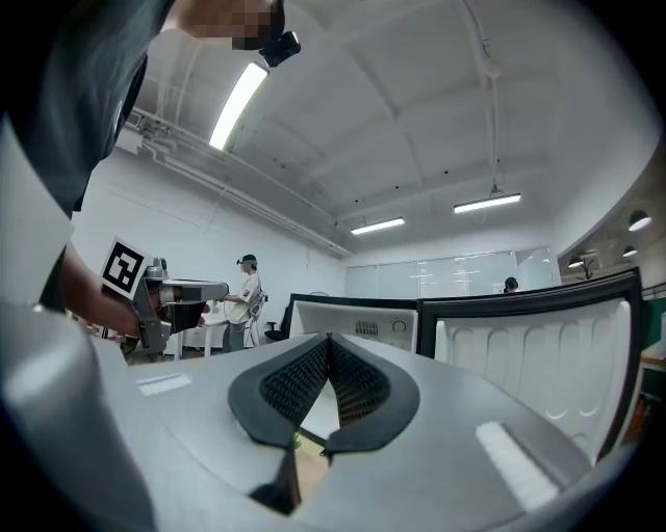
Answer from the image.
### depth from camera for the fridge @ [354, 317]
Estimated at 0.61 metres.

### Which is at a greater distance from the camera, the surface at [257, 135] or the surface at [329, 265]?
The surface at [329, 265], it's more distant.

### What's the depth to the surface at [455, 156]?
Depth: 2.23 metres.

